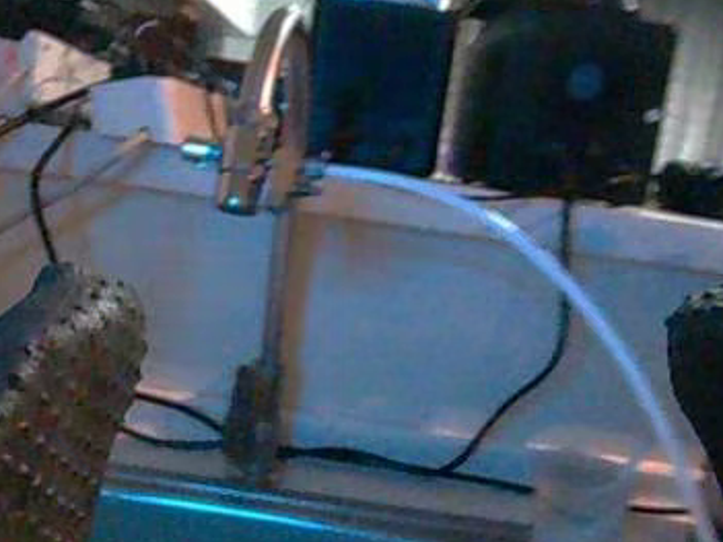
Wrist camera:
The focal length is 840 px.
From where the picture was taken, the surface at (349, 371) is about 25.2 inches away.
The depth of the surface at (382, 516) is 23.1 inches.
The surface at (345, 299) is at a depth of 24.6 inches.
